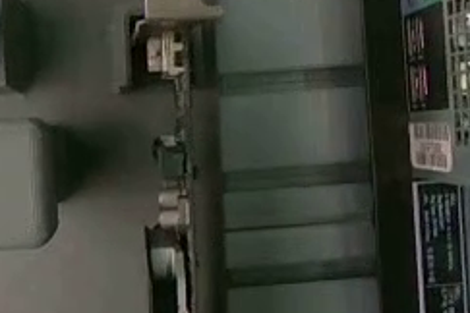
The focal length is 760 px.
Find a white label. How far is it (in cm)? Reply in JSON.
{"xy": [430, 136], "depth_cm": 27.6}
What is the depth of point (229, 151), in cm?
31.3
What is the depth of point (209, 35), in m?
0.31
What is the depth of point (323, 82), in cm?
31.1
